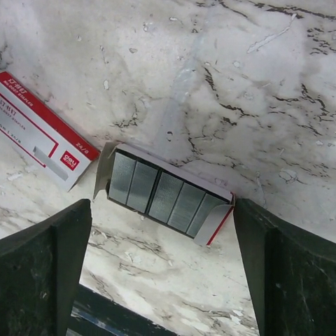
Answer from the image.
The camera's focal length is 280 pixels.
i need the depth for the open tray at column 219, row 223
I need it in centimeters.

approx. 15.2cm

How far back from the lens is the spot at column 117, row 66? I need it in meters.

approx. 0.130m

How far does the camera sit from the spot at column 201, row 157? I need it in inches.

approx. 5.6in

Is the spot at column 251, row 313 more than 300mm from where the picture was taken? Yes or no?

no

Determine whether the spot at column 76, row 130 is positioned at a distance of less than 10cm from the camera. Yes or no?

no

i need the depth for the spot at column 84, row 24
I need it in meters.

approx. 0.125m

